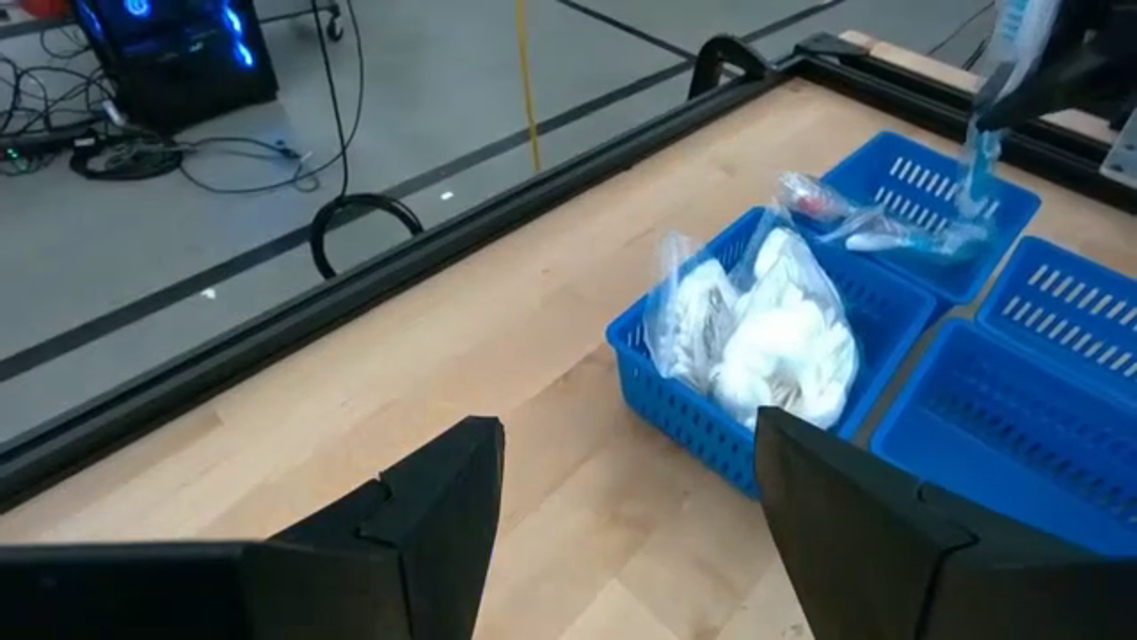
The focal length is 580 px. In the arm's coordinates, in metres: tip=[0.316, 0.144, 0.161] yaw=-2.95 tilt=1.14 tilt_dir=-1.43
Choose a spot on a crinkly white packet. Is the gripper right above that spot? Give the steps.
Crinkly white packet: pixel (764, 338)
Where the gripper would land: below the picture
Gap right in the picture ≈ 0.084 m
Gap up in the picture ≈ 0.113 m
Picture right, in the arm's axes = (cos(yaw), sin(yaw)) = (cos(-2.95), sin(-2.95)) = (-0.982, -0.190)
Picture up, in the arm's axes = (-sin(yaw), cos(yaw)) = (0.190, -0.982)
Move = gap right × picture right + gap up × picture up = 0.084 × (-0.982, -0.190) + 0.113 × (0.190, -0.982) = (-0.061, -0.127) m
New position = tip + move = (0.316, 0.144) + (-0.061, -0.127) = (0.255, 0.017) m
Distance to move = √((-0.061)² + (-0.127)²) = 0.141 m
Lined up (within 0.02 m)? 0.141 ≥ 0.02, so no
